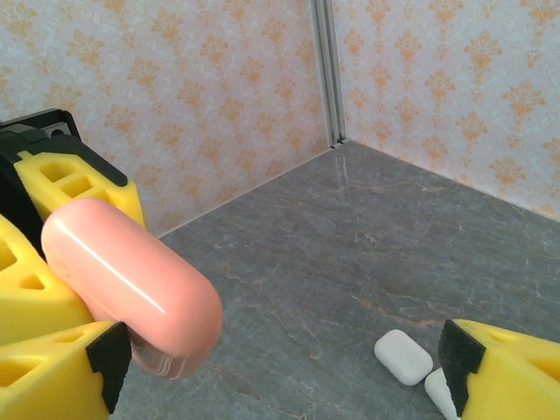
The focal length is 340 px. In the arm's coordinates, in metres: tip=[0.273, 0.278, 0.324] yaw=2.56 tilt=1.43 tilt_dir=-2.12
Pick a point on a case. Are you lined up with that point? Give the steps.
Case: at (131, 284)
Where the gripper would land if lowered vertically: below the picture
Gap right in the picture: about -0.035 m
Gap up in the picture: about 0.002 m
Picture right, in the arm's axes = (cos(yaw), sin(yaw)) = (cos(2.56), sin(2.56)) = (-0.836, 0.549)
Picture up, in the arm's axes = (-sin(yaw), cos(yaw)) = (-0.549, -0.836)
Move = gap right * picture right + gap up * picture up = -0.035 * (-0.836, 0.549) + 0.002 * (-0.549, -0.836) = (0.028, -0.021) m
New position = tip + move = (0.273, 0.278) + (0.028, -0.021) = (0.301, 0.257) m
Length of the move = sqrt(0.028^2 + (-0.021)^2) = 0.035 m
Lined up (within 0.02 m)? 0.035 >= 0.02, so no
